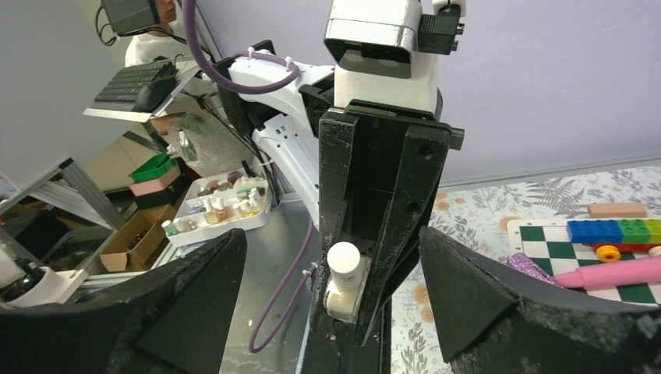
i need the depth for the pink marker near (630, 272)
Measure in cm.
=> The pink marker near (630, 272) sits about 46.5 cm away.
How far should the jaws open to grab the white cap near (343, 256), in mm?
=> The white cap near (343, 256): about 14 mm.
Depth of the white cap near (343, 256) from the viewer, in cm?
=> 16.0 cm or so.
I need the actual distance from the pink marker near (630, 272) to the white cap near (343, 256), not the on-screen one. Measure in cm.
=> My estimate is 51.8 cm.
